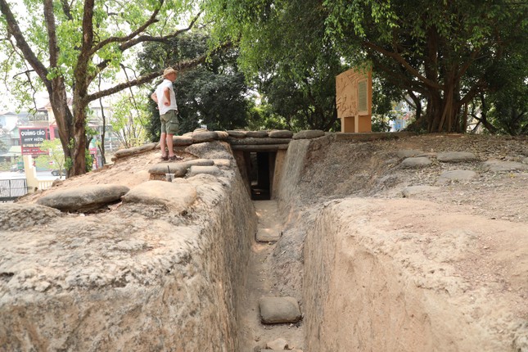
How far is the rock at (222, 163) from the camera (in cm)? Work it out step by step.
Edge pixels: (213, 162), (230, 163)
True size ≈ 27.4 cm
Apparent size = √((230 - 213)² + (163 - 162)²) = 17 px
Focal length ≈ 390 px
Distance = focal length × true size / apparent size = 390 × 27.4 / 17 = 628.6 cm
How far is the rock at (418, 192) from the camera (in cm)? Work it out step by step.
Edge pixels: (401, 194), (439, 187)
True size ≈ 35.2 cm
Apparent size = √((439 - 401)² + (194 - 187)²) = 39 px
Distance = focal length × true size / apparent size = 390 × 35.2 / 39 = 352.0 cm
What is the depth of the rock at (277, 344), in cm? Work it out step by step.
Edge pixels: (266, 344), (288, 344)
True size ≈ 19.0 cm
Apparent size = 288 - 266 = 22 px
Distance = focal length × true size / apparent size = 390 × 19.0 / 22 = 336.8 cm
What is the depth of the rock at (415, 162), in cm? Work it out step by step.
Edge pixels: (400, 163), (432, 161)
True size ≈ 40.3 cm
Apparent size = √((432 - 400)² + (163 - 161)²) = 32 px
Distance = focal length × true size / apparent size = 390 × 40.3 / 32 = 491.2 cm
